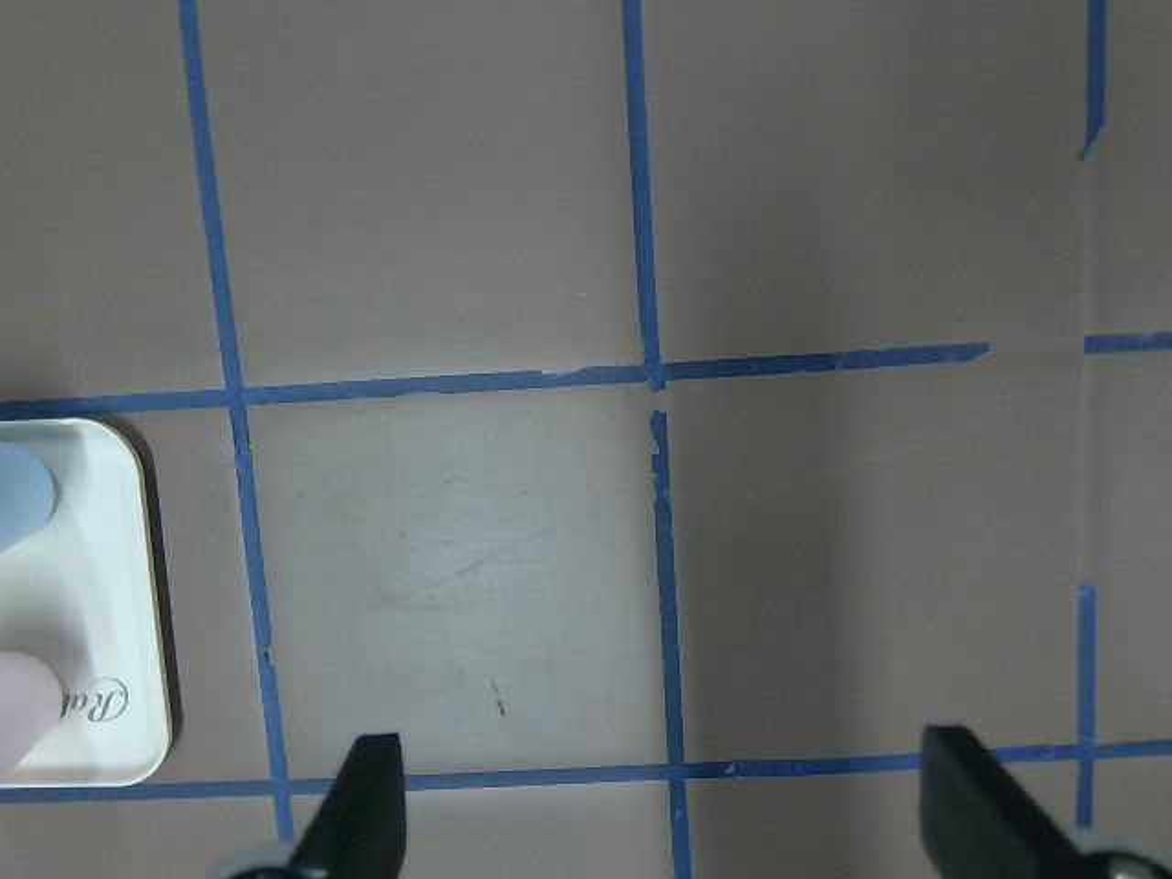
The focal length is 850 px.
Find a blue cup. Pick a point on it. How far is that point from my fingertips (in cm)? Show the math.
Where the fingertips would meet: at (657, 747), depth ≈ 16.0 cm
Blue cup: at (26, 480), depth ≈ 47.5 cm
Forward = object depth − fingertip depth = 47.5 − 16.0 = 31.5 cm
Right of the fingertips ≈ -32.9 cm
Down from the fingertips ≈ -3.6 cm
Total distance = √(forward² + right² + down²) = √(31.5² + (-32.9)² + (-3.6)²) = 45.7 cm
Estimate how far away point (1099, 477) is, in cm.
47.9
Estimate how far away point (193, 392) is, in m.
0.489
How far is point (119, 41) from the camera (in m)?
0.464
